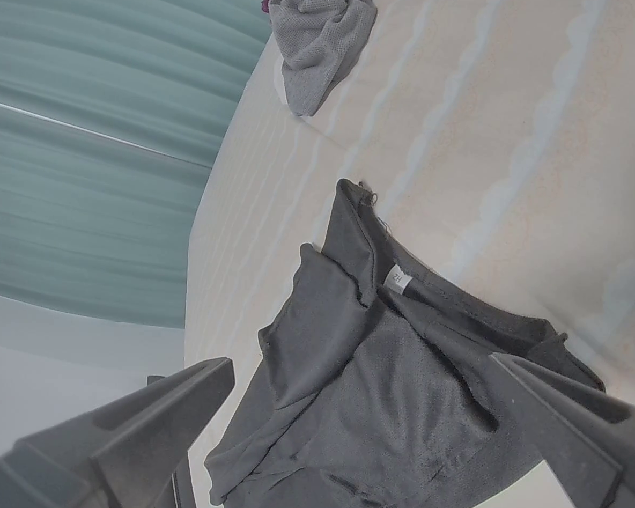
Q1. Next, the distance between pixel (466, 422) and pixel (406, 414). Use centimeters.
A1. My estimate is 4 centimeters.

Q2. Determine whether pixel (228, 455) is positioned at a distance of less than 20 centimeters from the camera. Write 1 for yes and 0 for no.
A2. 0

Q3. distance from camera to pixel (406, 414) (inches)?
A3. Maybe 6 inches.

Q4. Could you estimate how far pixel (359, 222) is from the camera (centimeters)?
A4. That's 20 centimeters.

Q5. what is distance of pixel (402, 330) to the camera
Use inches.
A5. It's about 6 inches away.

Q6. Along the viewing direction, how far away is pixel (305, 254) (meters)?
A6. The camera is 0.28 meters from pixel (305, 254).

